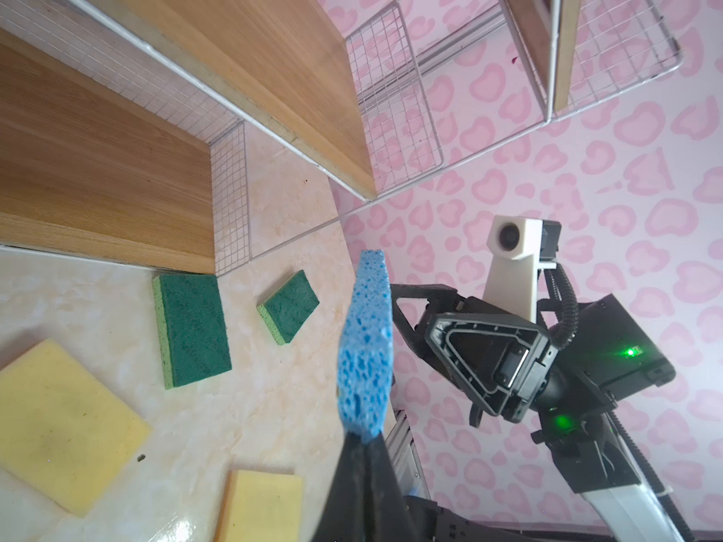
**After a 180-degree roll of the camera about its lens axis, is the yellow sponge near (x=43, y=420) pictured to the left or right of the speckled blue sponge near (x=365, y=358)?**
Right

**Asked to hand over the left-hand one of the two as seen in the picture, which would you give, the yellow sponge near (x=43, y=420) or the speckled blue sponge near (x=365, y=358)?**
The yellow sponge

